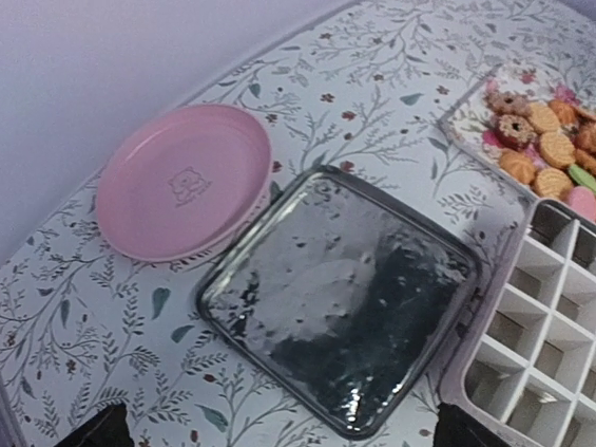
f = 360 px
Suppose the pink cookie near (x=582, y=199) gets flicked horizontally so it leaves the picture as soon as possible. Does it go right or left?
A) left B) right
B
With pixel x growing to the right, is the pink cookie near (x=582, y=199)'s x-coordinate smaller or larger than the gripper's in the camera image?
A) smaller B) larger
B
If you pull the golden swirl cookie near (x=556, y=149) toward the centre of the photo, on which side of it are you, right or left?
A) left B) right
A
Turning the photo upside down by spinning it 180 degrees, on which side would the pink plate near (x=184, y=181) appear, right or left?
A) right B) left
A
